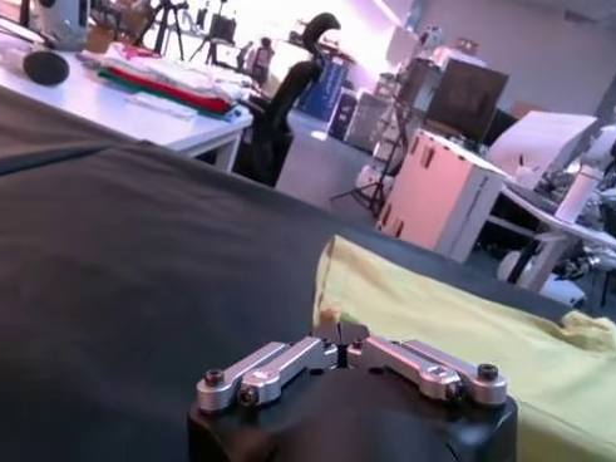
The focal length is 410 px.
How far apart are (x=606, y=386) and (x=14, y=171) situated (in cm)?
64.2

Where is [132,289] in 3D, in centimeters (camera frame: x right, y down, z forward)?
(-13.1, 4.3, 31.0)

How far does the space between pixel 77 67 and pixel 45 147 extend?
0.556 metres

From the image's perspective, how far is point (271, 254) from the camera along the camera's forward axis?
435mm

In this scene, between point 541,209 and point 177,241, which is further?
point 541,209

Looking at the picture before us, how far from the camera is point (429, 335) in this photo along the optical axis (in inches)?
15.38

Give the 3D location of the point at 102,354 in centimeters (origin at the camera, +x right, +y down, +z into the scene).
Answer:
(-12.3, 7.4, 24.8)

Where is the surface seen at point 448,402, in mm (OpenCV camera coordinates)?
(52, 64, 151)

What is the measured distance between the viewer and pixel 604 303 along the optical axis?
11.641 ft

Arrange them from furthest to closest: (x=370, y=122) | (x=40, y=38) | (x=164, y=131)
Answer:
(x=370, y=122) → (x=40, y=38) → (x=164, y=131)

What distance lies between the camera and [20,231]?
32.6cm

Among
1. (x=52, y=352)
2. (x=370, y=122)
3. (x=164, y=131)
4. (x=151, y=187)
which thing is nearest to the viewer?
(x=52, y=352)

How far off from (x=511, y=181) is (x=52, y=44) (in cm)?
178.9

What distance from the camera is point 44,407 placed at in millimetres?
207

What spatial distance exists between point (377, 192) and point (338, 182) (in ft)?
1.861

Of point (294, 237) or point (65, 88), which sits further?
point (65, 88)

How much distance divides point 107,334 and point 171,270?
0.302 feet

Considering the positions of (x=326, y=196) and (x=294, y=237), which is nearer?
(x=294, y=237)

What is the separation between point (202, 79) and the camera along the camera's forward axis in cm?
95.4

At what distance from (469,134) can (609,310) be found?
2.504m

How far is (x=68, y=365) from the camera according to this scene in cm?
23.3

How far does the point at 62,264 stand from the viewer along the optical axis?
0.308 metres

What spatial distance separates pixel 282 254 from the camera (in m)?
0.442
